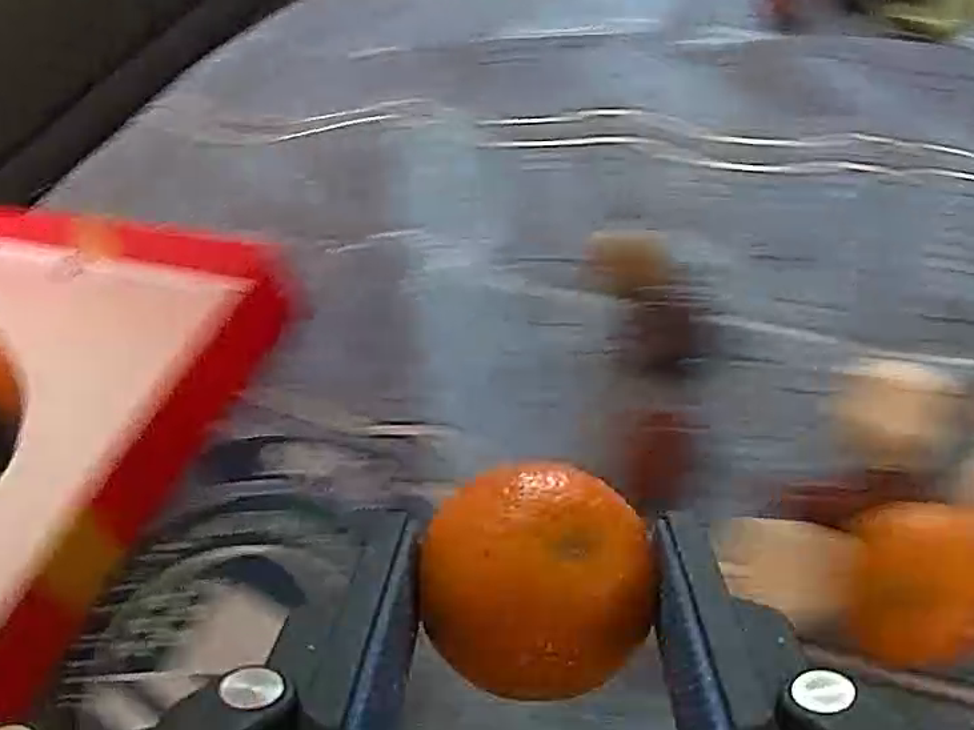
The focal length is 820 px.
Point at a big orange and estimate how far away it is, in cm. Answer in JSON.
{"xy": [536, 562], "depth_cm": 10.5}
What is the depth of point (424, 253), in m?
0.269
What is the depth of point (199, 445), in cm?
25.0
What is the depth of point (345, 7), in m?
0.485
